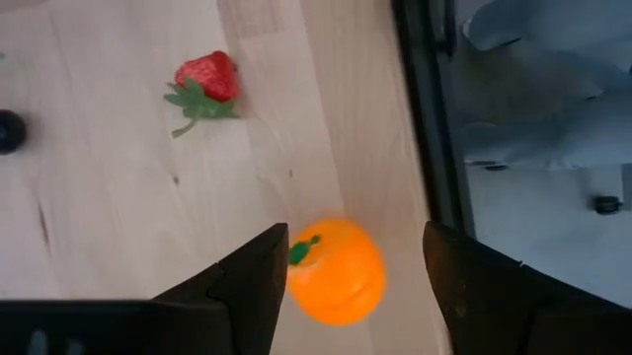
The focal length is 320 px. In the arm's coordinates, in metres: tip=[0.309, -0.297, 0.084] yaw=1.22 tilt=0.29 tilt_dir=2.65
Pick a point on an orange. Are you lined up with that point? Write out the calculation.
Orange: pixel (336, 271)
Where the gripper would land: (331, 204)
Gap right in the picture ~ 0.000 m
Gap up in the picture ~ -0.028 m
Picture right, in the arm's axes = (cos(yaw), sin(yaw)) = (cos(1.22), sin(1.22)) = (0.344, 0.939)
Picture up, in the arm's axes = (-sin(yaw), cos(yaw)) = (-0.939, 0.344)
Move = gap right * picture right + gap up * picture up = 0.000 * (0.344, 0.939) + (-0.028) * (-0.939, 0.344) = (0.026, -0.010) m
Goal = tip + move = (0.309, -0.297) + (0.026, -0.010) = (0.335, -0.307) m
Length of the move = sqrt(0.026**2 + (-0.010)**2) = 0.028 m
Lined up (within 0.02 m)? 0.028 >= 0.02, so no
